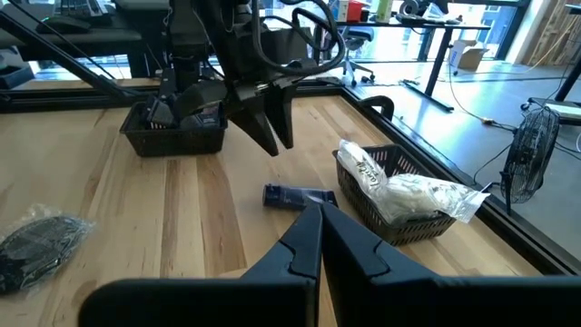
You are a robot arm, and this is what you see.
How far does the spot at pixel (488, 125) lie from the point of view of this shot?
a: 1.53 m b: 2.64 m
b
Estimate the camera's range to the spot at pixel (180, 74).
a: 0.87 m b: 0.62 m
b
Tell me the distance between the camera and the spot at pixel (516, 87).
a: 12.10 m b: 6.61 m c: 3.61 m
c
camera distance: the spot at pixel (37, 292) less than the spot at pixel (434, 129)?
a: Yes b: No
a
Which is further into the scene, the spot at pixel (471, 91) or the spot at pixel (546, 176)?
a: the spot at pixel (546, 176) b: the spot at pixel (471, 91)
b
